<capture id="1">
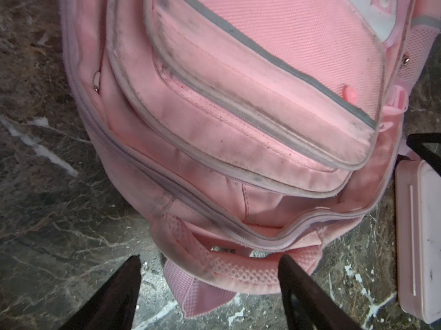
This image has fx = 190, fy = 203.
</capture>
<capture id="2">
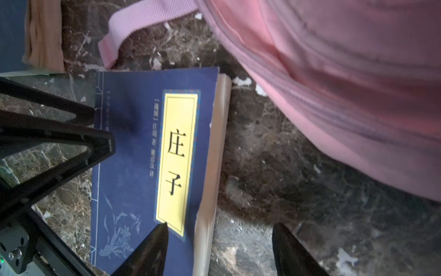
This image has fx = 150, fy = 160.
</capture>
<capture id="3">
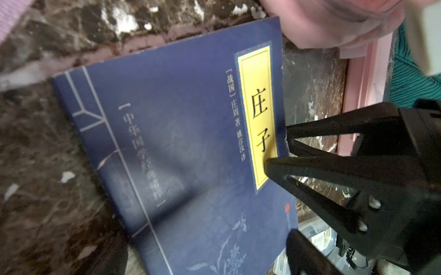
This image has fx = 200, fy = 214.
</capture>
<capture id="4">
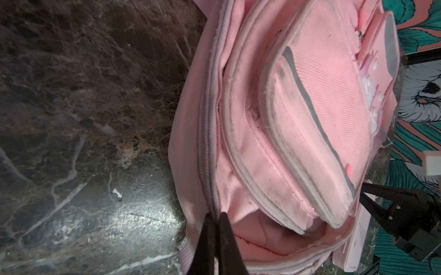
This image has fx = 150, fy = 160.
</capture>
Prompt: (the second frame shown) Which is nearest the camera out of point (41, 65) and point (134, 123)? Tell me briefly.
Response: Point (134, 123), it seems.

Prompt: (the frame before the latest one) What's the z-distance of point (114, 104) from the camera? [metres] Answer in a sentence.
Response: I'd estimate 0.076 m.

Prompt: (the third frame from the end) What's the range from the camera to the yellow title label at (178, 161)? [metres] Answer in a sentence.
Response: I'd say 0.108 m.

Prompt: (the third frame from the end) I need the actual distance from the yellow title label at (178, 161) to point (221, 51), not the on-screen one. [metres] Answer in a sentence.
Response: I'd say 0.085 m.

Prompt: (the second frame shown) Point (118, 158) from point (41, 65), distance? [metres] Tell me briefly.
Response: Just about 0.125 m.

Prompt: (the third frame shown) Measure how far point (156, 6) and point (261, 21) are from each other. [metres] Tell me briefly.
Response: Estimated: 0.065 m.

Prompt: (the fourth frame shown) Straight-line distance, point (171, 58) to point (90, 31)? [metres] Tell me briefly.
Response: About 0.059 m, straight-line.

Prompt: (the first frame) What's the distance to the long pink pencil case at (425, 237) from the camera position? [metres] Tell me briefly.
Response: About 0.268 m from the camera.

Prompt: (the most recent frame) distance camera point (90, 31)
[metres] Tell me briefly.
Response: 0.112 m or so.

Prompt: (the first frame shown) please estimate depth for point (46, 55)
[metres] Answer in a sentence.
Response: Point (46, 55) sits about 0.122 m away.

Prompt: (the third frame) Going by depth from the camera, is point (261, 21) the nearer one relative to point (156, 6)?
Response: no

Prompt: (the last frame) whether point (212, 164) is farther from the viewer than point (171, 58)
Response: no

